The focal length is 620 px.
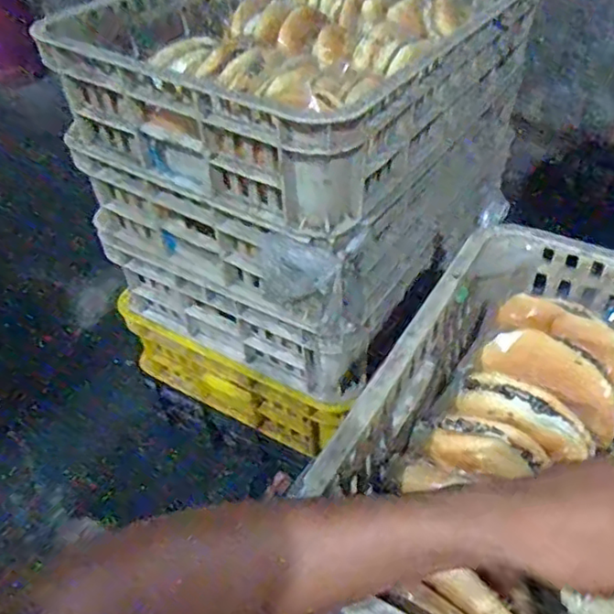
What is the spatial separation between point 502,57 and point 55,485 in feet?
2.97

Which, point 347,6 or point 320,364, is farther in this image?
point 347,6

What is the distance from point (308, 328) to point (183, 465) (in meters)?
0.45

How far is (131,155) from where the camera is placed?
2.406 ft

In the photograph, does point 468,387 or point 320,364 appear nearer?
point 468,387

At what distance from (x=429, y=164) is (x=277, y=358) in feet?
1.02

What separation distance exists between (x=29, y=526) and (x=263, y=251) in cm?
61.4

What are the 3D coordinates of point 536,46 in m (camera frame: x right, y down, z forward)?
(0.550, -0.625, 1.433)

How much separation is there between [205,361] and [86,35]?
0.45m

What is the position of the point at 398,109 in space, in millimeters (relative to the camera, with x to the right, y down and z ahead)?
(94, -203, 624)

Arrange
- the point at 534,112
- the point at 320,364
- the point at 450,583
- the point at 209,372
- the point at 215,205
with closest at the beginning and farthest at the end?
the point at 450,583 → the point at 215,205 → the point at 320,364 → the point at 209,372 → the point at 534,112

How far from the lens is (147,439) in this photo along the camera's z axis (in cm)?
102.4

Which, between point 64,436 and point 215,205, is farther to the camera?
point 64,436

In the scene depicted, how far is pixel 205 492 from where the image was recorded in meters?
1.05

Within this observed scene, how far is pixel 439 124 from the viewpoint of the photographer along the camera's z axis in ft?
2.46

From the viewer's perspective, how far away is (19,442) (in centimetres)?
94.4

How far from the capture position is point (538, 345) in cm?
57.6

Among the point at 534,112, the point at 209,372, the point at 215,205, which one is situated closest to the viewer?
the point at 215,205

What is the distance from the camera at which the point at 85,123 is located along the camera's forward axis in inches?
28.58

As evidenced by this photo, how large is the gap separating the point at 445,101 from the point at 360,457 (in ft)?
1.52

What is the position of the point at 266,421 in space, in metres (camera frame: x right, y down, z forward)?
(-0.057, 0.163, 0.910)

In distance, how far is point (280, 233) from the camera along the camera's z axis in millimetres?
640

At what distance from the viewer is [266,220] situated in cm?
64.7
